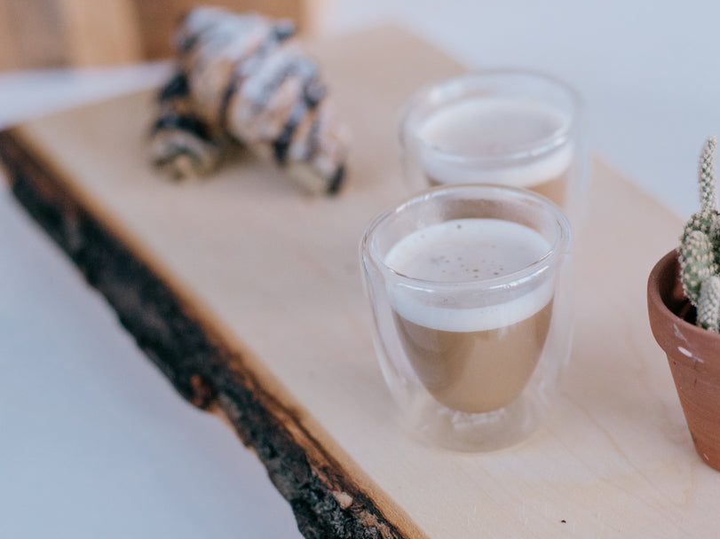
Which is further off, the croissant or the double-walled glass cup located at (470, 310)? Answer: The croissant
What gripper opening do I need for the double-walled glass cup located at (470, 310)? Answer: 0.063 m
